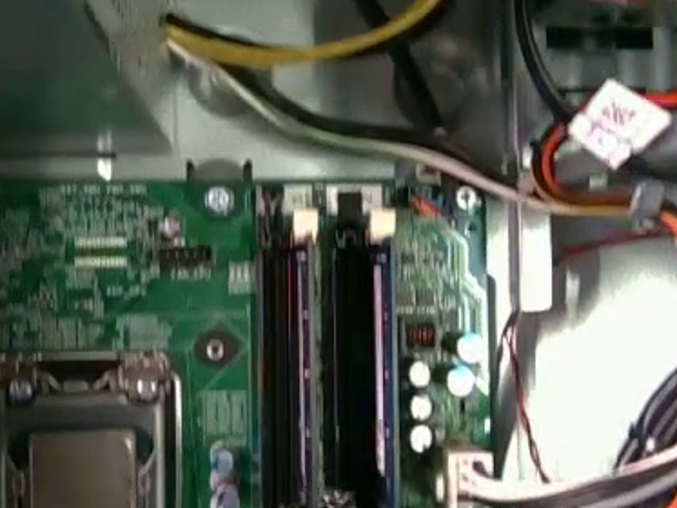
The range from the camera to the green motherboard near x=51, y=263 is 7.9 inches.
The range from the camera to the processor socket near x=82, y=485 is 7.7 inches.
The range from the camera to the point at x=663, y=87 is 9.1 inches.
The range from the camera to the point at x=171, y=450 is 7.9 inches.
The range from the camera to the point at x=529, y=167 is 8.9 inches.
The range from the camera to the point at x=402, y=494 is 8.4 inches.
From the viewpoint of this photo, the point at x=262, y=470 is 8.0 inches away.
